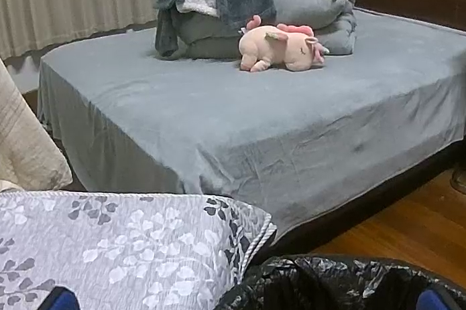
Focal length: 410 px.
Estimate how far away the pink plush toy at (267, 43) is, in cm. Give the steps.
True span ≈ 28.3 cm
Endpoints: (239, 43), (320, 43)
Span in the image = 320 − 239 = 81 px
Depth = focal length × true span / span in the image = 410 × 28.3 / 81 = 143.2 cm
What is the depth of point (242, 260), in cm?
62.0
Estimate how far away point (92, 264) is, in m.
0.517
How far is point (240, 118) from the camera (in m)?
1.000
